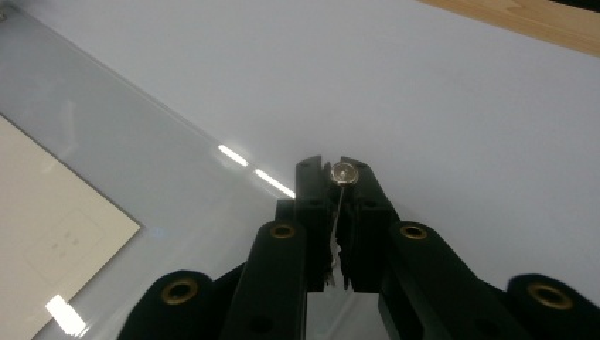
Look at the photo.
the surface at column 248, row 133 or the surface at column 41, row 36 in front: The surface at column 248, row 133.
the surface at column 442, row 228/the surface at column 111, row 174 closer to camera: The surface at column 442, row 228.
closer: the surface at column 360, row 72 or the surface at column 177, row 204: The surface at column 177, row 204.
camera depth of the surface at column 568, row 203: 13.2 cm.
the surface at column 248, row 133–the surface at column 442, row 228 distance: 10.3 cm.
